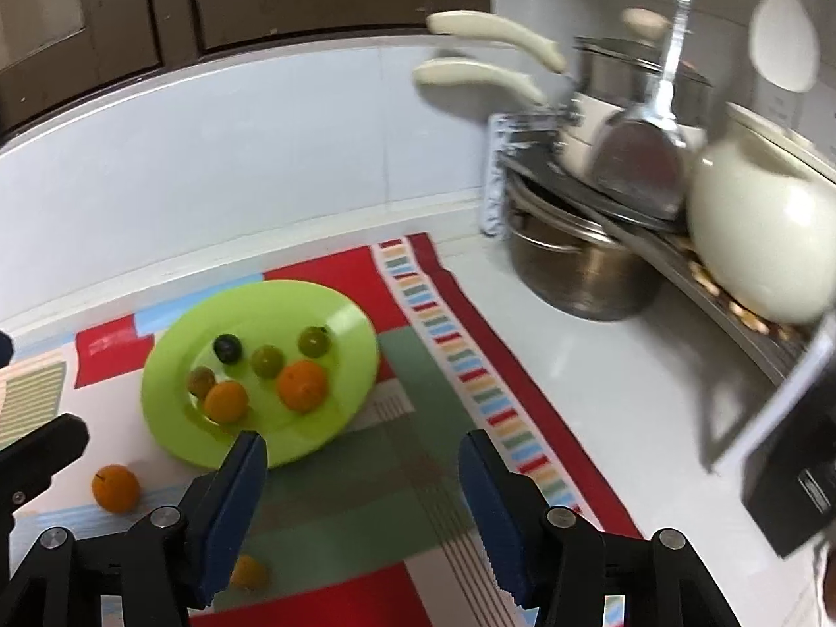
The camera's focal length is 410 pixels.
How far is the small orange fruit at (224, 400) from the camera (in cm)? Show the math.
Actual span ~ 3.2 cm
Edges: (212, 388), (241, 417)
Apparent span = sqrt((241 - 212)**2 + (417 - 388)**2) = 41 px
Distance = focal length * actual span / apparent span = 410 * 3.2 / 41 = 32.0 cm
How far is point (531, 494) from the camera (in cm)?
8.3
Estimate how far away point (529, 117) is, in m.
0.39
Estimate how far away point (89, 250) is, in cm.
36.0
